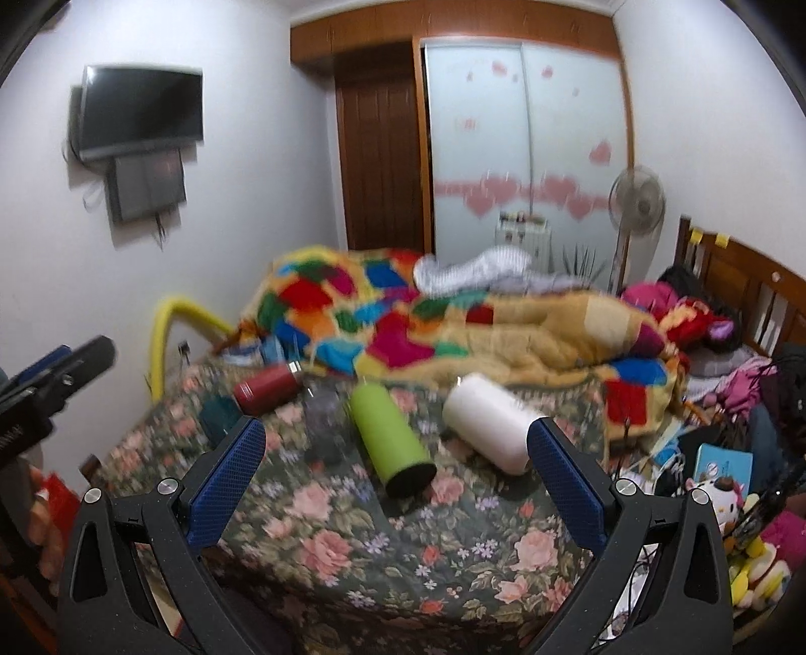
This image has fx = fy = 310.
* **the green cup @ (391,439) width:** 6 cm.
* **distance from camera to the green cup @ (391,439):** 36 cm.
